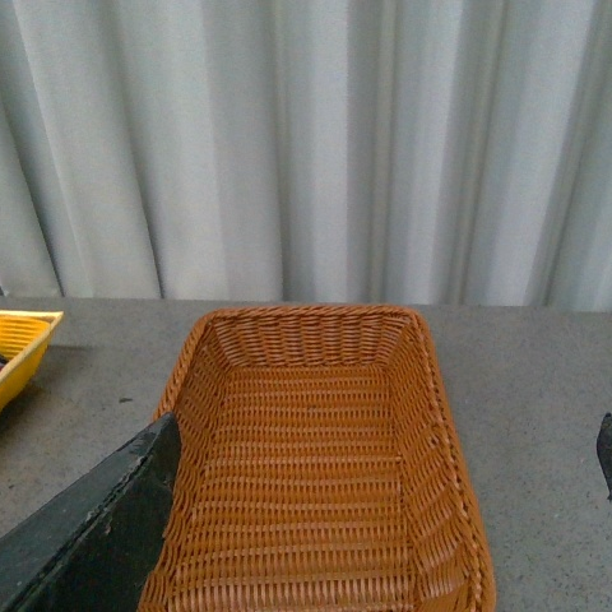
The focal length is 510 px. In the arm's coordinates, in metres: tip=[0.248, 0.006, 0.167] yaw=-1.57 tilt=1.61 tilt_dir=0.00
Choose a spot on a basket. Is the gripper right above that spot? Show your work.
Basket: at (324, 491)
Going straight down, the gripper lands: below the image
Gap right in the image ≈ -0.024 m
Gap up in the image ≈ 0.218 m
Image right, in the arm's axes = (cos(yaw), sin(yaw)) = (cos(-1.57), sin(-1.57)) = (0.001, -1.000)
Image up, in the arm's axes = (-sin(yaw), cos(yaw)) = (1.000, 0.001)
Move = gap right * image right + gap up * image up = -0.024 * (0.001, -1.000) + 0.218 * (1.000, 0.001) = (0.218, 0.024) m
Goal = tip + move = (0.248, 0.006) + (0.218, 0.024) = (0.466, 0.030) m
Distance to move = sqrt(0.218^2 + 0.024^2) = 0.219 m
Lined up (within 0.02 m)? 0.219 >= 0.02, so no
